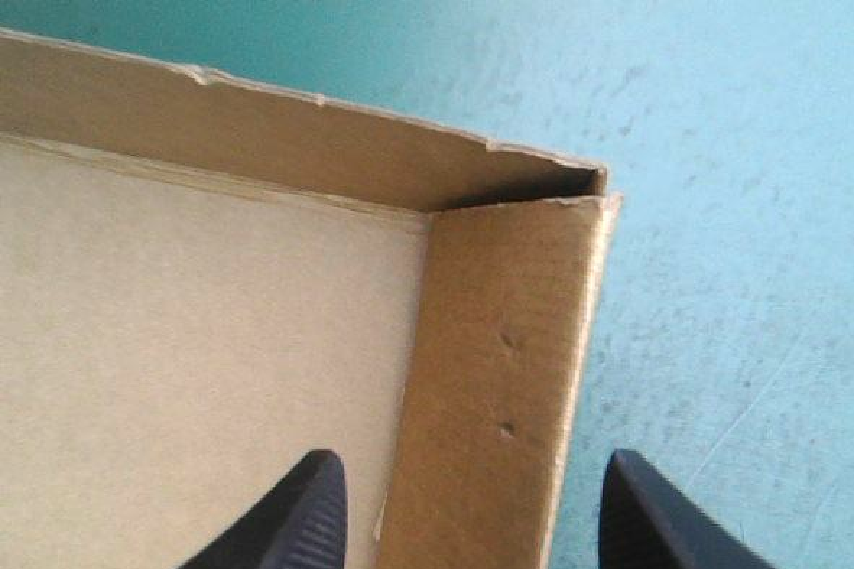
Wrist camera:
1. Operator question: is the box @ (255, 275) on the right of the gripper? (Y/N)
N.
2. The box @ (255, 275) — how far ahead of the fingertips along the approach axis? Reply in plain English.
Only counting the approach direction, the box @ (255, 275) is forward of the fingertip plane by 0.155 m.
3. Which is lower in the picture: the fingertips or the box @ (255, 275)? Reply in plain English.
The fingertips are lower in the picture.
